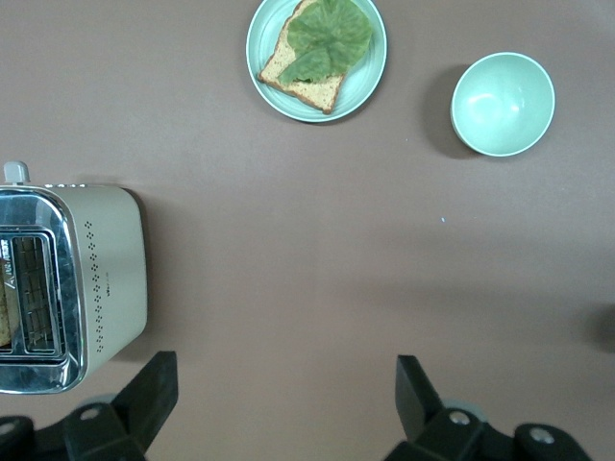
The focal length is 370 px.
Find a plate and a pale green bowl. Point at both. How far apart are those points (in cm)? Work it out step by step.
Plate: at (264, 30), depth ≈ 53.5 cm
Pale green bowl: at (503, 103), depth ≈ 53.2 cm
Gap in the image plane ≈ 35.9 cm
Depth gap = 53.5 - 53.2 = 0.3 cm
Total distance = sqrt(gap in the image plane^2 + depth gap^2) = sqrt(35.9^2 + 0.3^2) = 35.9 cm
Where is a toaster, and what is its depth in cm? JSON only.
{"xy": [108, 279], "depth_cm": 48.0}
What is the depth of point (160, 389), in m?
0.136
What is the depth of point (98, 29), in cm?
55.5
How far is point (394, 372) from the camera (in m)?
0.608
